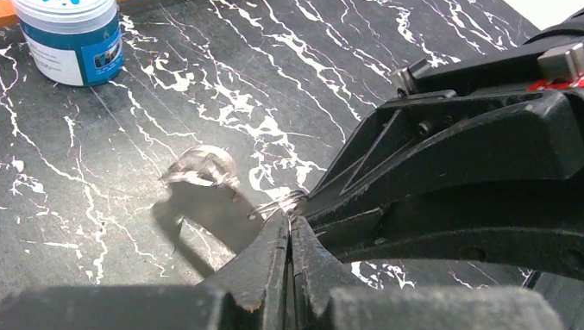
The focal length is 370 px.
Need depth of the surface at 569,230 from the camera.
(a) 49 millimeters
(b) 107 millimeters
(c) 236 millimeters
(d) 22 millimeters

b

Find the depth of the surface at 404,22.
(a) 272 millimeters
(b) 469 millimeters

b

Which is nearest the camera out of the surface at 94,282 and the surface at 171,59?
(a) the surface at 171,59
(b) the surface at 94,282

b

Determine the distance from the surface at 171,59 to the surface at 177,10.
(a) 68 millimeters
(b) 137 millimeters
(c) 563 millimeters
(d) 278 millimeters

a

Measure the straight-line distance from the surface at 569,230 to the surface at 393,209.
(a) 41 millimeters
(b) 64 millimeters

b

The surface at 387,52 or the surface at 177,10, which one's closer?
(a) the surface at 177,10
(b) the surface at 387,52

a

